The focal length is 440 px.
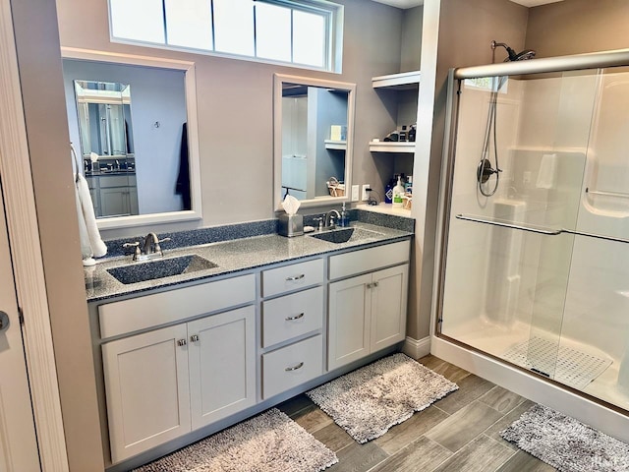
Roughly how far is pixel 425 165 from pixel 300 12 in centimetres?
132

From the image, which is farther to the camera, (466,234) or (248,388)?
(466,234)

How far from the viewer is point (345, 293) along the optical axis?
2.66m

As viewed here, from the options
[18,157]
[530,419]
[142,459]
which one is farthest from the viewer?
[530,419]

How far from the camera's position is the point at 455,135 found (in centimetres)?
288

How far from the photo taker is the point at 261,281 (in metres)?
2.26

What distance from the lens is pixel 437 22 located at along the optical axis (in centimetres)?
266

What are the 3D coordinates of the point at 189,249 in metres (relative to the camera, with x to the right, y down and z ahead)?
(-0.73, 0.08, 2.52)

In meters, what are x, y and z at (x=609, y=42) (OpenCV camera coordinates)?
(1.94, -1.27, 2.86)

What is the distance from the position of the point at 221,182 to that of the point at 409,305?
154cm

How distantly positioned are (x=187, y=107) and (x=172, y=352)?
4.28ft

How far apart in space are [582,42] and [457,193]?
134 cm

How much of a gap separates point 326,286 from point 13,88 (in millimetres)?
1754

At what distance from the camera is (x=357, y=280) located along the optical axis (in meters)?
2.70

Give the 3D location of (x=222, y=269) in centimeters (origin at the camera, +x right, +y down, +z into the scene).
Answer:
(-45, 17, 213)

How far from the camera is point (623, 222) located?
285 centimetres

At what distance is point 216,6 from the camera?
2525mm

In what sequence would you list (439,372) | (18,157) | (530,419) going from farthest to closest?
(439,372) > (530,419) > (18,157)

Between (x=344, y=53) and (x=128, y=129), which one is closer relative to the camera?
(x=128, y=129)

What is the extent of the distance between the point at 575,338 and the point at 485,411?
1087 mm

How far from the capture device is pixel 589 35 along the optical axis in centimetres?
294

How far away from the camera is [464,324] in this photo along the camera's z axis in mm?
3199
